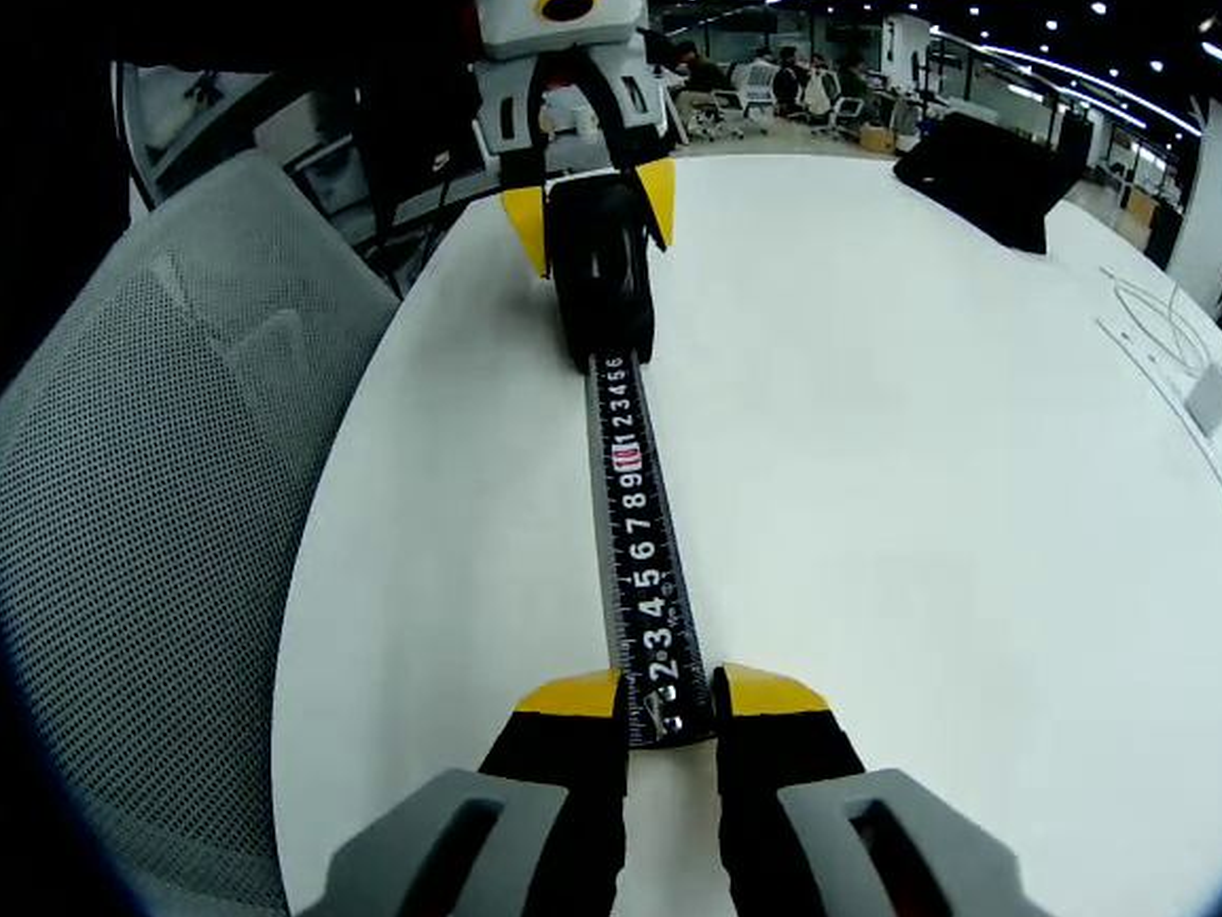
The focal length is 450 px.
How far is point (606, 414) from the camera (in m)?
0.188
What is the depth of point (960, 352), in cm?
21.0
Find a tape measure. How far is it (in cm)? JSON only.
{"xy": [657, 655], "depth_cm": 12.3}
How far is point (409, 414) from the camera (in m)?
0.217
